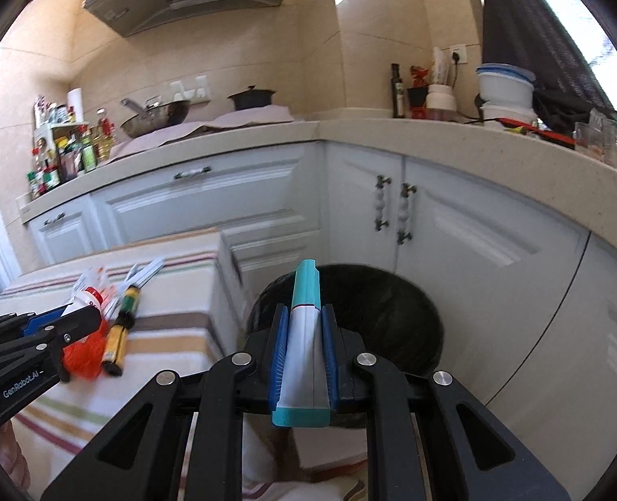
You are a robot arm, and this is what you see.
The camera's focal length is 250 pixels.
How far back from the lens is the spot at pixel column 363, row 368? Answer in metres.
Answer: I'd say 0.070 m.
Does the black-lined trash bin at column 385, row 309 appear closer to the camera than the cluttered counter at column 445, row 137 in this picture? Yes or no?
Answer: No.
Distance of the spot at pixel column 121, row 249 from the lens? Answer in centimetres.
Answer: About 41.7 cm.
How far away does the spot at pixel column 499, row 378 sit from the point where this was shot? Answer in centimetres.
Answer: About 24.5 cm from the camera.
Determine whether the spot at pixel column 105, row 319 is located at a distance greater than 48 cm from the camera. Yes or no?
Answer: No.
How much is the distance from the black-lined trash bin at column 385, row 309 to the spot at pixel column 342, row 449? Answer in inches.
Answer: I get 11.4 in.
